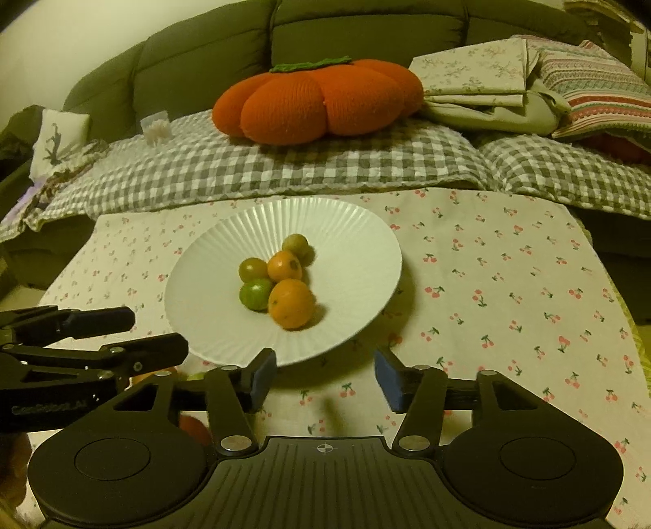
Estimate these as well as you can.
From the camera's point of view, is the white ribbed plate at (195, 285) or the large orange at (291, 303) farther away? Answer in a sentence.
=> Depth comparison of the large orange at (291, 303) and the white ribbed plate at (195, 285): the farther is the white ribbed plate.
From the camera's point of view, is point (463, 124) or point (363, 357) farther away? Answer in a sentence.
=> Depth comparison of point (363, 357) and point (463, 124): the farther is point (463, 124).
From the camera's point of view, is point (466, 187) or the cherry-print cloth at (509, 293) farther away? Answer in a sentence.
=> Depth comparison of the cherry-print cloth at (509, 293) and point (466, 187): the farther is point (466, 187).
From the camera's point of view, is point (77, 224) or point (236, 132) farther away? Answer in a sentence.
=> Depth comparison of point (236, 132) and point (77, 224): the farther is point (77, 224).
